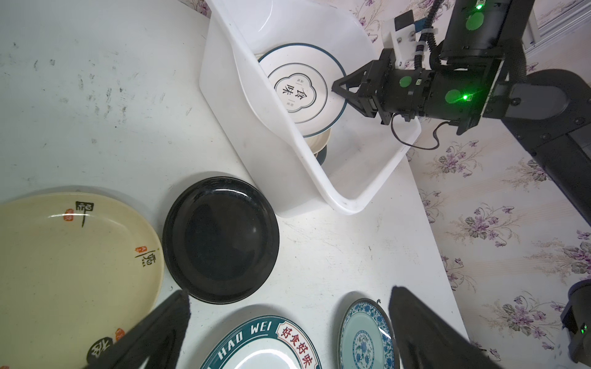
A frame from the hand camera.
<question>How far are the pincers' tips from the black plate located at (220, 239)?</question>
<answer>20.3 cm</answer>
